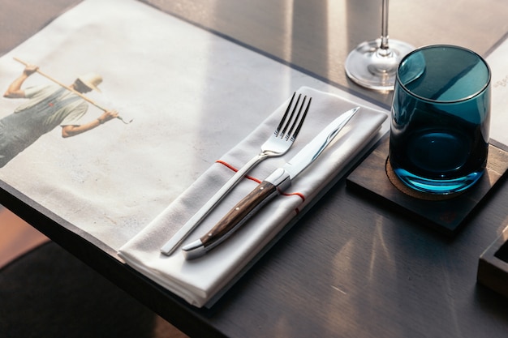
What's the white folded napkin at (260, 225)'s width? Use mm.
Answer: 97
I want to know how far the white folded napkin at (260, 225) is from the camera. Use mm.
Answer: 870
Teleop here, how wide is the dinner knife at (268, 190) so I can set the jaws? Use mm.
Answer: 16
